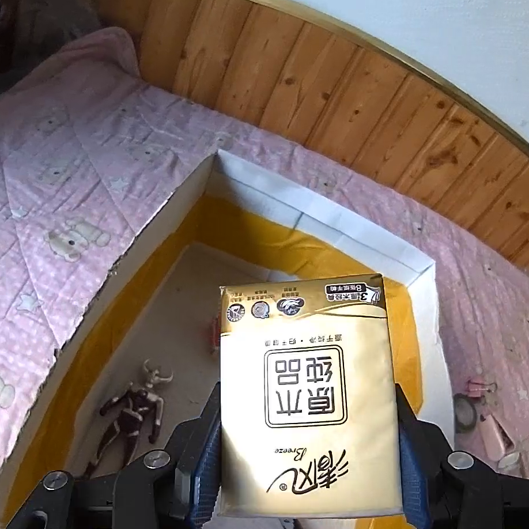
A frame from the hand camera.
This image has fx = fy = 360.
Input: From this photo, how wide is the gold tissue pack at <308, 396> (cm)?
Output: Looks like 4.9 cm.
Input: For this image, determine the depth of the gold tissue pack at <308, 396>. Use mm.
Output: The gold tissue pack at <308, 396> sits about 95 mm away.
